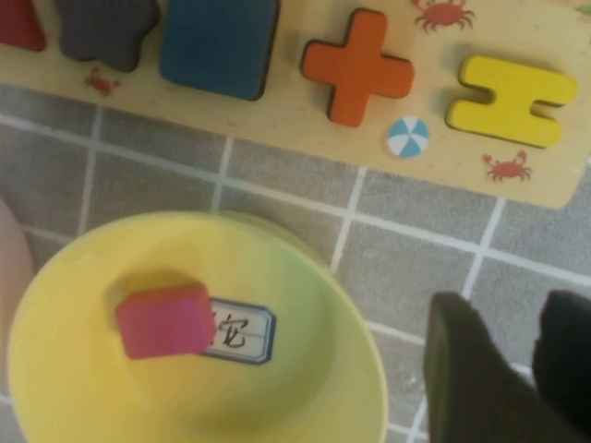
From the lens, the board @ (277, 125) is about 190 mm away.
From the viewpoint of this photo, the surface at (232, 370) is 221 mm away.
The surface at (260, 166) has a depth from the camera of 199 mm.
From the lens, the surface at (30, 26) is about 188 mm away.
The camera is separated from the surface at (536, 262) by 196 mm.
